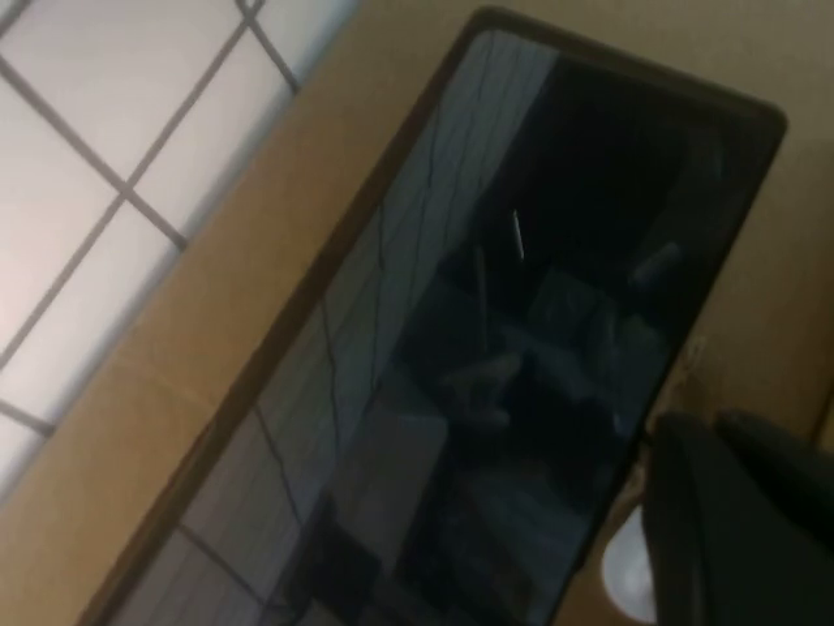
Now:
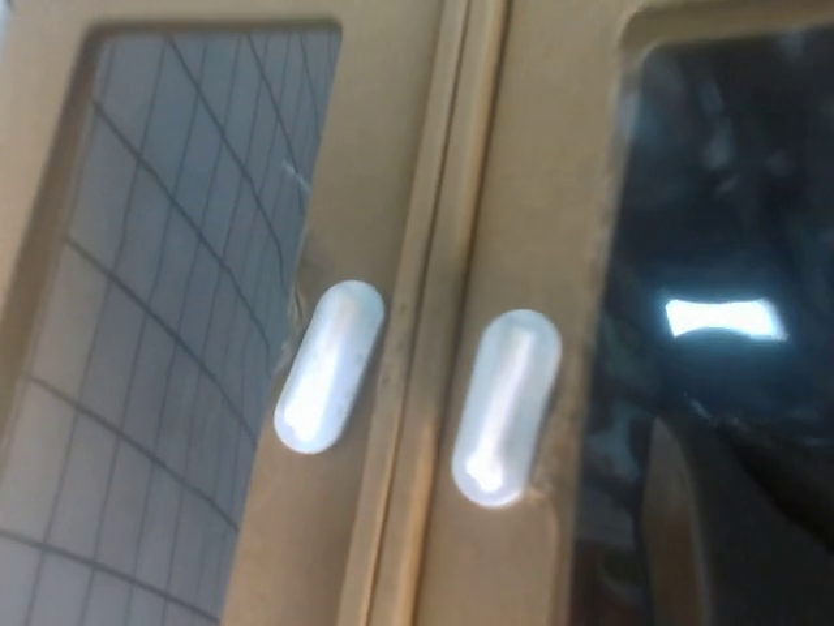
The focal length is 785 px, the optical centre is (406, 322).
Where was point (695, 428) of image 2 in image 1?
on the gripper
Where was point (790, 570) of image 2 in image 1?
on the gripper
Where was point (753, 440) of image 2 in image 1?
on the gripper
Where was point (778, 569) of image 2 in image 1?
on the gripper
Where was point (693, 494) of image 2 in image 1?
on the gripper
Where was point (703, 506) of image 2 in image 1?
on the gripper
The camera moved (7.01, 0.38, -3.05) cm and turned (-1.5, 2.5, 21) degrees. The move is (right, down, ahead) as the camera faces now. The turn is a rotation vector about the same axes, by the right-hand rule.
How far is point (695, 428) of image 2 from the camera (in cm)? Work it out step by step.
Same point in image 1: it moves with the camera, so can't triangulate
Depth by eye ≈ 10.4 cm
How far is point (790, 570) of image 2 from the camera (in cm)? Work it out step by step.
Same point in image 1: it moves with the camera, so can't triangulate
Depth by eye ≈ 5.9 cm
